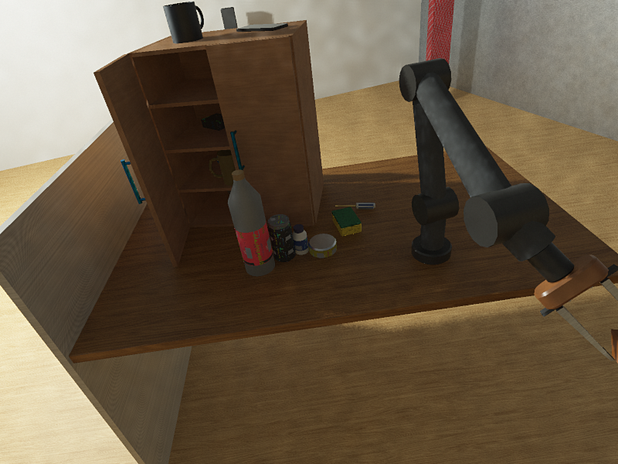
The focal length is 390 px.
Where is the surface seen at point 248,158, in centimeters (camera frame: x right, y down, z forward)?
(-18.5, -22.5, 117.5)

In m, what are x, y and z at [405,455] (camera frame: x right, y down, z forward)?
(0.336, 0.780, 1.345)

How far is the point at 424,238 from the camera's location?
1.06 metres

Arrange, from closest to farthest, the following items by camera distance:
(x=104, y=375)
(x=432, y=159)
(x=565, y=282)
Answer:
(x=565, y=282) → (x=432, y=159) → (x=104, y=375)

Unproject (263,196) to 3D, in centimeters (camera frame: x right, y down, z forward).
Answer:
(-14.9, -11.6, 124.8)

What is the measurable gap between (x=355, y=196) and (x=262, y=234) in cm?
49.6

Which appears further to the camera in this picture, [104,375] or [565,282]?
[104,375]

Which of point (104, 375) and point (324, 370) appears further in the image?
point (324, 370)

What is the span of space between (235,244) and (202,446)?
80.8cm

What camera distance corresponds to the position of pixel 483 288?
97.8cm

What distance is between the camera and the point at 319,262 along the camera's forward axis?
3.726 feet

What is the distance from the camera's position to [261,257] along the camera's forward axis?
108.2 cm

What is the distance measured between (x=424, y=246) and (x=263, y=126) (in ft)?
1.86

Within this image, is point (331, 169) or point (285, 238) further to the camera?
point (331, 169)

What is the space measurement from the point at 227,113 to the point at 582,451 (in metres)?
1.58

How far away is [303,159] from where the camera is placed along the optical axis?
1.16 m

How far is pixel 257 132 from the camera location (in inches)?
44.23

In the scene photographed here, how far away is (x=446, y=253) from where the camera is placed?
3.458ft

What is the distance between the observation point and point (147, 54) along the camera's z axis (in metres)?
1.05

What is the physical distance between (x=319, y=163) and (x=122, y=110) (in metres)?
0.69

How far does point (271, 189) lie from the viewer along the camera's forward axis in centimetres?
123.0

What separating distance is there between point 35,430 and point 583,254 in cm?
208.6

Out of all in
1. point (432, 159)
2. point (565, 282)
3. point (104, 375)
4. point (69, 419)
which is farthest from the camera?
point (69, 419)
